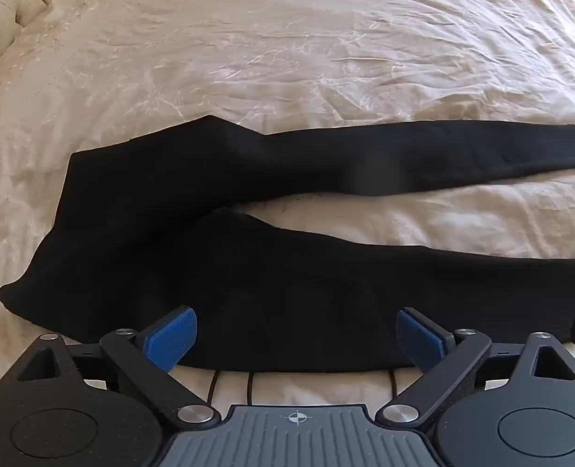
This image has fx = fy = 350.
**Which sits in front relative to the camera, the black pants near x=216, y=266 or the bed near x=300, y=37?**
the black pants

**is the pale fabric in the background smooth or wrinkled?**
wrinkled

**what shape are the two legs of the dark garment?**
they're long and narrow strips.

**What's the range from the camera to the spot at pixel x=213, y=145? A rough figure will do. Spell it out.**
forty-two centimetres

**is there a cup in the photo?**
no, there isn't

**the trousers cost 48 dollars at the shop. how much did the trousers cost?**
they cost 48 dollars.

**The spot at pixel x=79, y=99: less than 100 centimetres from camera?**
yes

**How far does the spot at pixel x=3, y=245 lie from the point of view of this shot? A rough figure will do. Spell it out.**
forty-two centimetres

